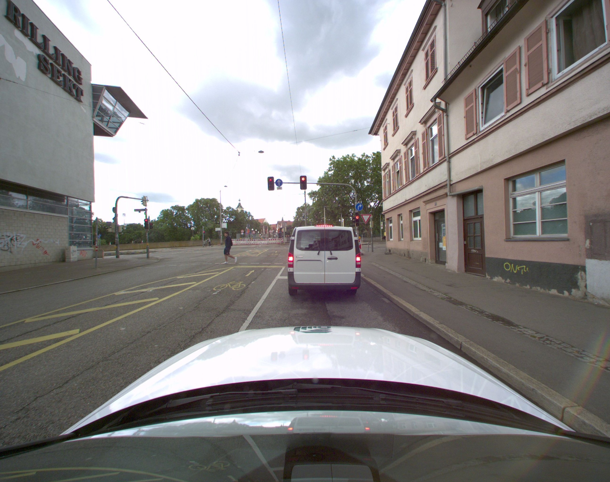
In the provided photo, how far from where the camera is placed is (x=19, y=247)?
13.4 m

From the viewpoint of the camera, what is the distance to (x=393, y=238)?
17.3 meters

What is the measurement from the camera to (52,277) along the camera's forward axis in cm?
1058

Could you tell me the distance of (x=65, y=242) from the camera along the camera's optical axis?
16.6 metres

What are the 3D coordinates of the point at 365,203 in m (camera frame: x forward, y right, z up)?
(44.09, 10.91, 6.94)

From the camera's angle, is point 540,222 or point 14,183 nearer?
point 540,222

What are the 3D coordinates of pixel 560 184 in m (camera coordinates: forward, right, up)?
(5.43, 5.97, 1.30)

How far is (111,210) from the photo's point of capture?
68.5 feet

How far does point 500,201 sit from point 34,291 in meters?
15.4

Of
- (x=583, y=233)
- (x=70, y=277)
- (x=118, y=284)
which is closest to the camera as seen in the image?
(x=583, y=233)

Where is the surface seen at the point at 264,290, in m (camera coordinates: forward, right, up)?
(6.77, -1.34, -1.50)

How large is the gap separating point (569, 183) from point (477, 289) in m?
3.09

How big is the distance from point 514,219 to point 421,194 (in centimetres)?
538

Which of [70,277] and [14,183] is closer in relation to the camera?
[70,277]

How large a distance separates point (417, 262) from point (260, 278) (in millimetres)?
8177

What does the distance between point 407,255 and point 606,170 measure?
10144mm

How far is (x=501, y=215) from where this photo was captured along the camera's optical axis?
6966mm

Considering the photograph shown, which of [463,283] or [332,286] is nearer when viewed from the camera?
[332,286]

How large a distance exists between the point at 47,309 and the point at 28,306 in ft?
2.66

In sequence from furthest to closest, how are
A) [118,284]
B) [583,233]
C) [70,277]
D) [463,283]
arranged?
[70,277] → [118,284] → [463,283] → [583,233]

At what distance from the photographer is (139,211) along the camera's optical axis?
17988 millimetres

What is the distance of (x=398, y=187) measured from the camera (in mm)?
16039

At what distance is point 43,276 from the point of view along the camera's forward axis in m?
10.9
